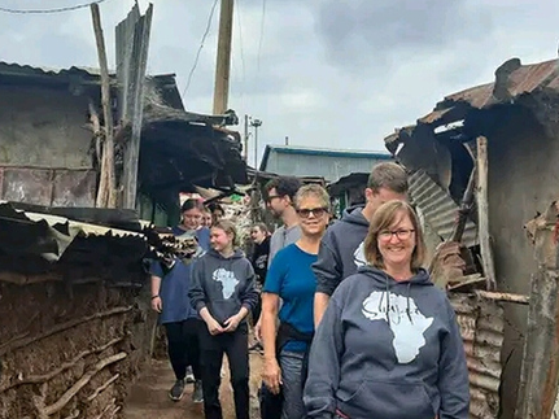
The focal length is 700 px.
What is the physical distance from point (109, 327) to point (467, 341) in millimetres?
2593

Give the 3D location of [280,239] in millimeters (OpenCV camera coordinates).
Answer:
(11, 241, 5656)

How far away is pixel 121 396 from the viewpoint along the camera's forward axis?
5324 mm

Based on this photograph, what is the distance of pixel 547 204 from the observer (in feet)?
17.0

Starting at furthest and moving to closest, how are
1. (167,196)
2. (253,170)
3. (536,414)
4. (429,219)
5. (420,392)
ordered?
1. (253,170)
2. (167,196)
3. (429,219)
4. (536,414)
5. (420,392)

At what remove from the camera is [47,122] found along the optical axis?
8.15m

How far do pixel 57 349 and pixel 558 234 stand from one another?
9.13 ft

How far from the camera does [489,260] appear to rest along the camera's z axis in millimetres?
5442

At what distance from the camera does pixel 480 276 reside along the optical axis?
5286 mm

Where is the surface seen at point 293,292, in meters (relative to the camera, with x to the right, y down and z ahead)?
(0.09, 0.50, 4.21)

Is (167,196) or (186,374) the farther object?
(167,196)

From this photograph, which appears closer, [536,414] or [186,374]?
[536,414]

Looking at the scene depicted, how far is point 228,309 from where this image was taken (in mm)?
5735

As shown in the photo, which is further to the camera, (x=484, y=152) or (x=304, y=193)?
(x=484, y=152)

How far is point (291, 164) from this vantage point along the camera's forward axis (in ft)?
104

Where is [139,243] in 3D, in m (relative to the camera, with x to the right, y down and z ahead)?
(-0.94, 0.23, 4.72)

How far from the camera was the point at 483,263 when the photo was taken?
552 cm

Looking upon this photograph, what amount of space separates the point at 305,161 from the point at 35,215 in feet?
95.8

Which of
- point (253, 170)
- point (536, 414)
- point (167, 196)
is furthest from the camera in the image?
point (253, 170)

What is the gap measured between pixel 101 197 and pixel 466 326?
175 inches

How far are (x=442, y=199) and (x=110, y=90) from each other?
378 centimetres

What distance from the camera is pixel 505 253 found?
579 centimetres

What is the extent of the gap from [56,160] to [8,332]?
514 centimetres
